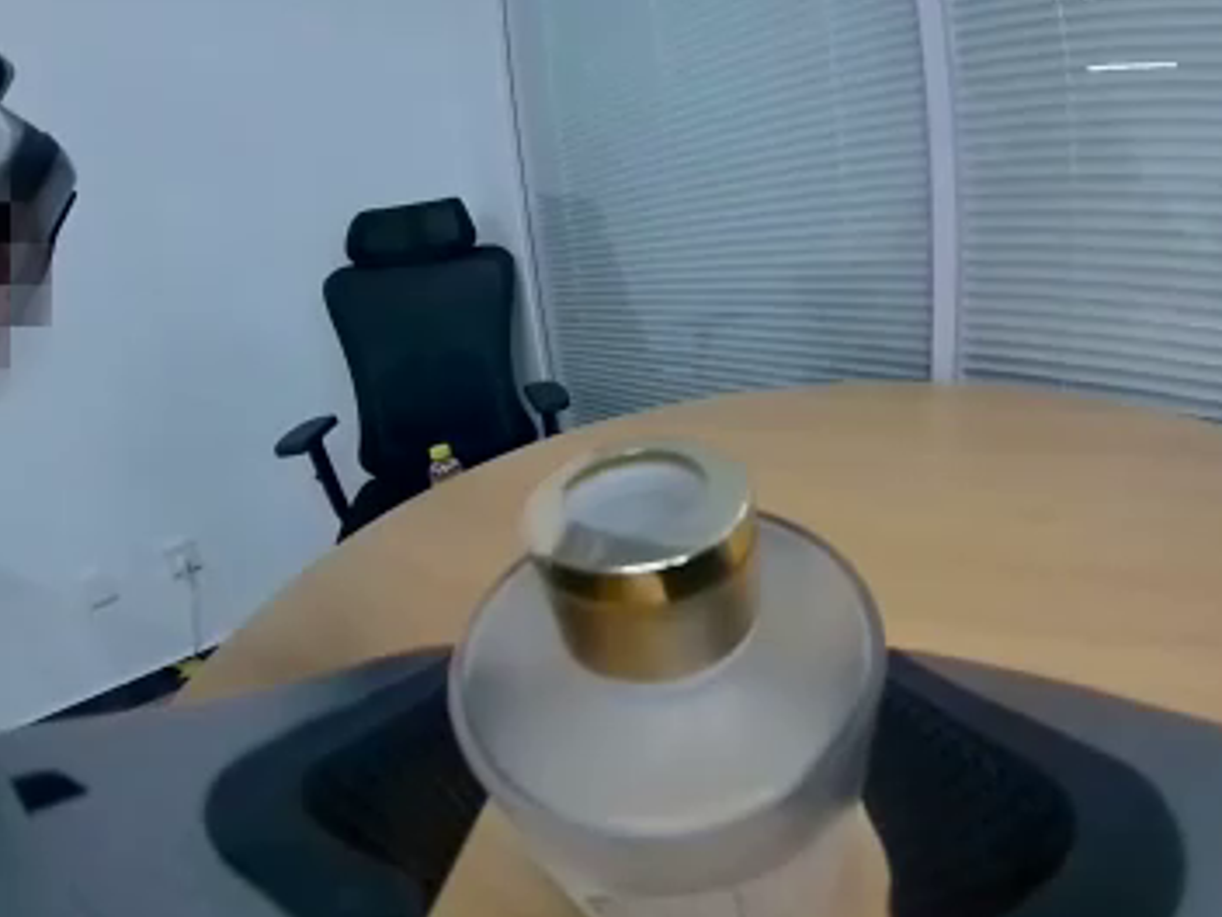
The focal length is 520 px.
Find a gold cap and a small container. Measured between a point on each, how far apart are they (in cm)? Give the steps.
Gold cap: at (643, 536), depth ≈ 6.0 cm
Small container: at (668, 686), depth ≈ 6.4 cm
Gap across the image ≈ 2.2 cm
Depth gap = 6.4 − 6.0 = 0.4 cm
Straight-line distance = √(gap across the image² + depth gap²) = √(2.2² + 0.4²) = 2.2 cm
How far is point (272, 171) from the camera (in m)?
1.118
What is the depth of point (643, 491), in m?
0.067
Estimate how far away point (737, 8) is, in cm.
78.4
